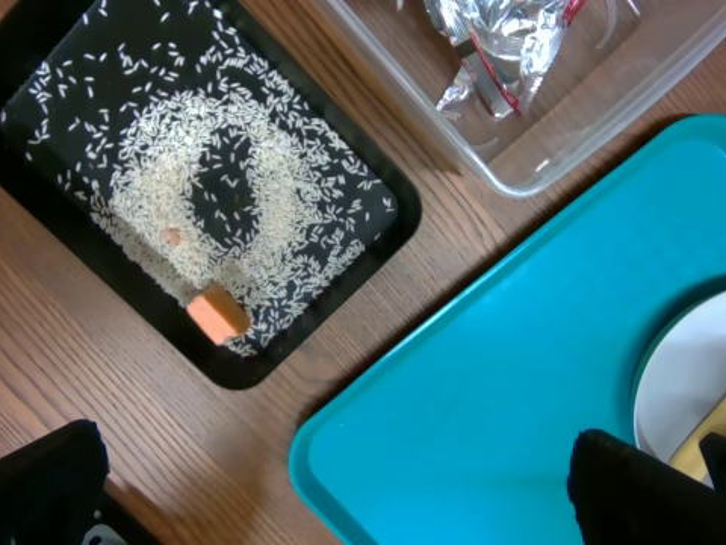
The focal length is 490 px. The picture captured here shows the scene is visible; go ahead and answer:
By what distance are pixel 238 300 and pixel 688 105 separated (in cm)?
34.9

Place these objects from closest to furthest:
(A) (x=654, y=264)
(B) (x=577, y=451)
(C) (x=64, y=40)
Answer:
(B) (x=577, y=451)
(C) (x=64, y=40)
(A) (x=654, y=264)

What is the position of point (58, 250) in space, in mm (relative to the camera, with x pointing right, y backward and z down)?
(-220, -342, -16)

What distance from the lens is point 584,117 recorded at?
1.148ft

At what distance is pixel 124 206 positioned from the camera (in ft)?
1.11

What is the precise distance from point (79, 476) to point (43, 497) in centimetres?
1.0

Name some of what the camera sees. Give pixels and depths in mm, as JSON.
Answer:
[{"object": "orange cube", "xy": [218, 315], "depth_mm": 318}]

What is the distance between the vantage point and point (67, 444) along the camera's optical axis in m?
0.08

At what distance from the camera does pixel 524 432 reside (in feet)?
1.27

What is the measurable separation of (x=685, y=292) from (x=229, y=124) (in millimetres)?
355

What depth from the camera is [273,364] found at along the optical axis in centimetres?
34.7

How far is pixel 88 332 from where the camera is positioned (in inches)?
13.94

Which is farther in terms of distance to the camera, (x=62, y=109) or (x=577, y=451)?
(x=62, y=109)

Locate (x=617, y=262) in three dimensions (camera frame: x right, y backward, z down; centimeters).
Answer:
(18.6, -36.8, -0.7)

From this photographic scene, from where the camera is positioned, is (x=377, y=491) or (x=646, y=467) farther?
(x=377, y=491)

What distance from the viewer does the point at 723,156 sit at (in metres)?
0.36

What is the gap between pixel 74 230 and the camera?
0.33m

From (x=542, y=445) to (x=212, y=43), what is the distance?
1.256 feet
